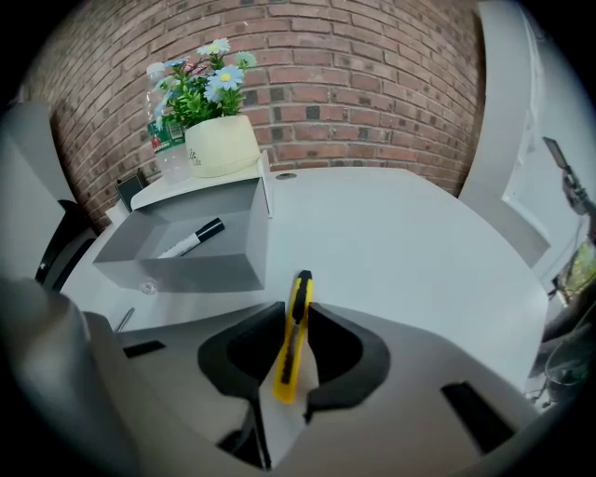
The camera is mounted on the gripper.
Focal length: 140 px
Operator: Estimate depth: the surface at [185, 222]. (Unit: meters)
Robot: Depth: 0.206 m.
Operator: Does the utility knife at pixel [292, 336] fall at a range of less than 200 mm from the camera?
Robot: yes
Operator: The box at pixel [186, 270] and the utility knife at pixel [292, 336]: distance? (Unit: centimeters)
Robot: 10.6 cm or so.
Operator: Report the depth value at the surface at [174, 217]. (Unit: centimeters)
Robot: It's about 20.0 cm away.
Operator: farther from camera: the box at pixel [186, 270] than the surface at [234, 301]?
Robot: no
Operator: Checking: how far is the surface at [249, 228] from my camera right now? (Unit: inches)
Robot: Close to 4.0 in.
